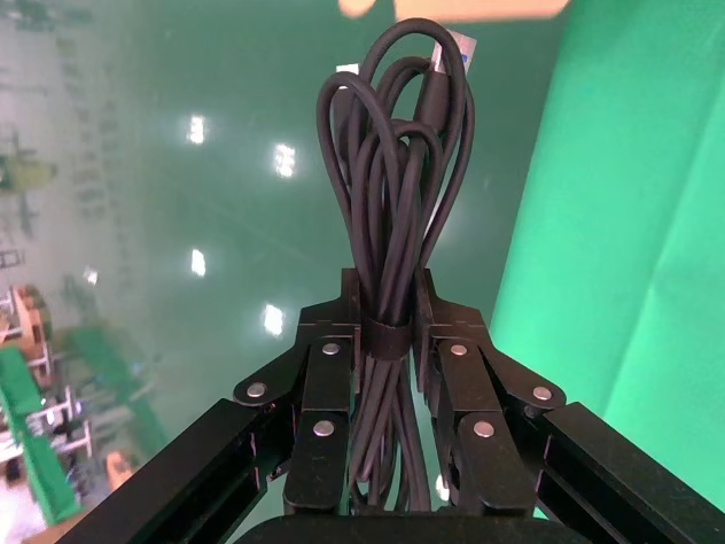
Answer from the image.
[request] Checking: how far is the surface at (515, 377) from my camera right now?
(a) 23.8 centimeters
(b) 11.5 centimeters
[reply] b
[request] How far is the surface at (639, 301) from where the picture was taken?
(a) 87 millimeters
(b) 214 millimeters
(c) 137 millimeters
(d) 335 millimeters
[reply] d
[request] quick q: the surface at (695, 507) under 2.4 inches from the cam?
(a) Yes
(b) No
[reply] b
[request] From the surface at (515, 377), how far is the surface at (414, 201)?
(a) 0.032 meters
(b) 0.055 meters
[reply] b
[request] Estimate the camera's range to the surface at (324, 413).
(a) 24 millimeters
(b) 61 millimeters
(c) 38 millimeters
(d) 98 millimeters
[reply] d
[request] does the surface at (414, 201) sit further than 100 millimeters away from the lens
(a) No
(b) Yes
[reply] b
